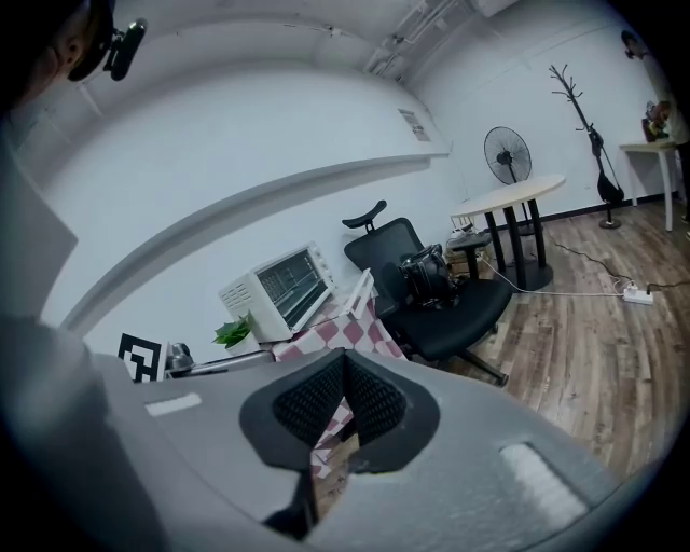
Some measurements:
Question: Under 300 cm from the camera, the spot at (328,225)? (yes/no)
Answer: yes

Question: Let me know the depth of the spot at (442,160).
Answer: Approximately 200.6 cm.

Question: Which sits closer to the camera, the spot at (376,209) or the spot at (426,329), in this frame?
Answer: Pretty sure it's the spot at (426,329).

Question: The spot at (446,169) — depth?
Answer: Its depth is about 202.5 cm.

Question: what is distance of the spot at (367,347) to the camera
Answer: Estimated at 58.9 cm.

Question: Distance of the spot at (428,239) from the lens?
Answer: I'd say 171.0 cm.

